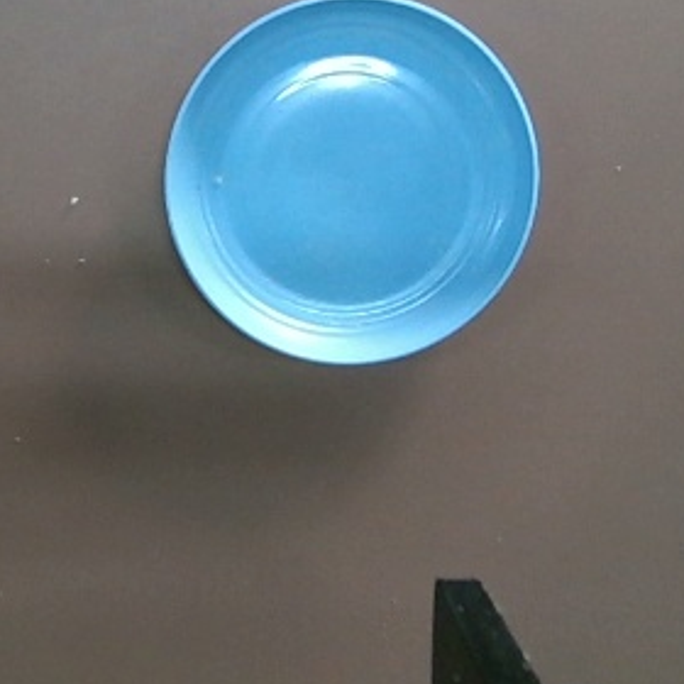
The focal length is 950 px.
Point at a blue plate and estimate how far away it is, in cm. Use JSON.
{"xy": [352, 174], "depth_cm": 51.8}
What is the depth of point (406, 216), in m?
0.521
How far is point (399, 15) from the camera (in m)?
0.492
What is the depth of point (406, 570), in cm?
56.6
